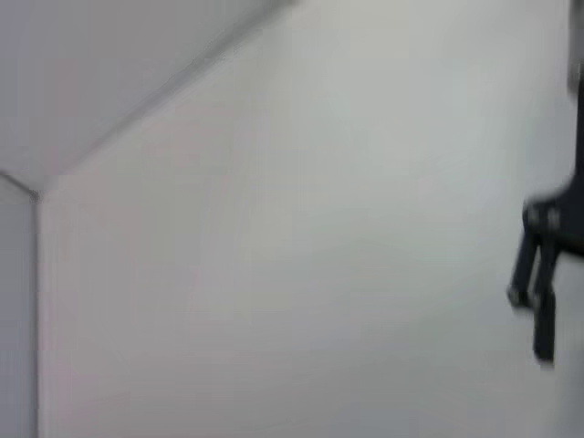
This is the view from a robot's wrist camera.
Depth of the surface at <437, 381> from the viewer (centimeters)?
That's 35.3 cm.

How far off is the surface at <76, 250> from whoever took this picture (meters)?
It's about 0.591 m away.

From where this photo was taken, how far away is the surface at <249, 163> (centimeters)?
Approximately 52.0 cm.

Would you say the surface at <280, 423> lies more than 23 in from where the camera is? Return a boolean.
False

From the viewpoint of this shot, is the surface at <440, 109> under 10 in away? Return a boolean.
False

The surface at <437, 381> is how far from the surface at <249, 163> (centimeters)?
It's about 26.3 cm.

